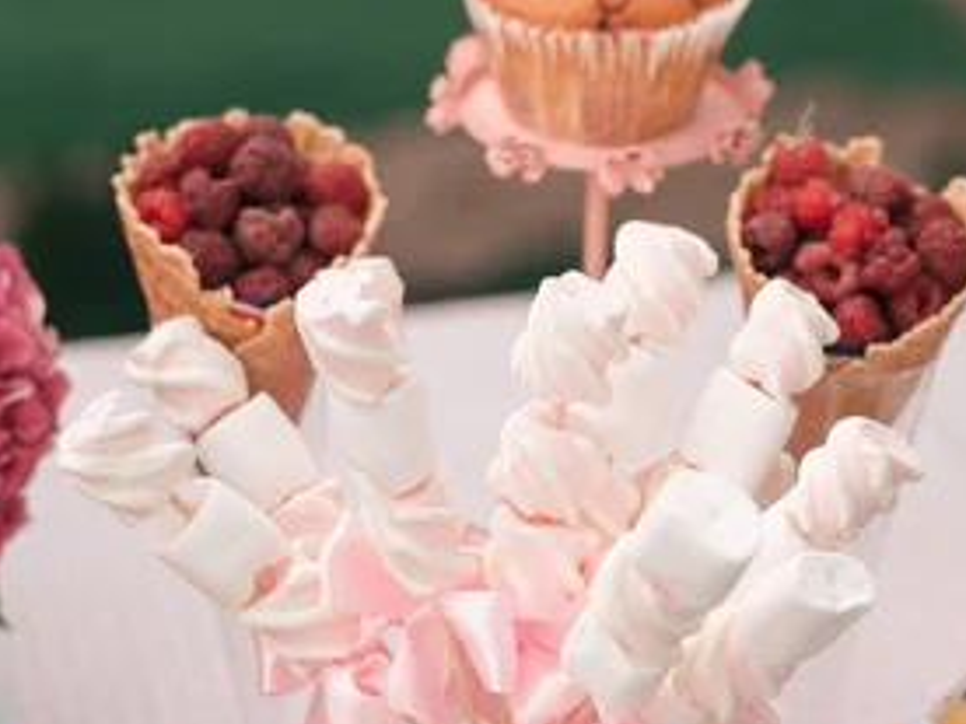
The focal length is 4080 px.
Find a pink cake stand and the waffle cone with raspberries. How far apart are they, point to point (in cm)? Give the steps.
Pink cake stand: at (596, 166), depth ≈ 104.2 cm
Waffle cone with raspberries: at (866, 358), depth ≈ 97.9 cm
Offset across the image ≈ 8.0 cm
Depth offset = 104.2 - 97.9 = 6.3 cm
Total distance = sqrt(offset across the image^2 + depth offset^2) = sqrt(8.0^2 + 6.3^2) = 10.2 cm
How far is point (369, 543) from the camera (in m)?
0.905
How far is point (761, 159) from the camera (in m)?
1.044
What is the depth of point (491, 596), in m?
0.897
